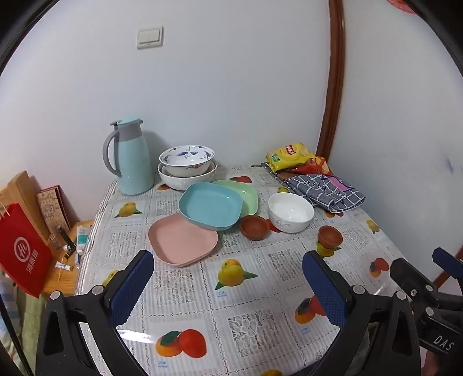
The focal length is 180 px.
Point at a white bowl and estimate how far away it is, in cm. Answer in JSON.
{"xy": [290, 212], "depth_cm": 47.4}
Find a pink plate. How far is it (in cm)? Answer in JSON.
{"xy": [179, 242], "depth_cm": 38.3}
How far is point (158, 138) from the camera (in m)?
0.584
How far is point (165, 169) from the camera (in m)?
0.545
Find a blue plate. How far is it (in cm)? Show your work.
Location: (213, 206)
Endpoints: (181, 197), (239, 214)
Size in pixels = sqrt((239 - 181)^2 + (214 - 197)^2) = 60 px
Physical size ≈ 14.5 cm
Distance = focal length * physical size / size in pixels = 180 * 14.5 / 60 = 43.5 cm
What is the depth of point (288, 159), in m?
0.641
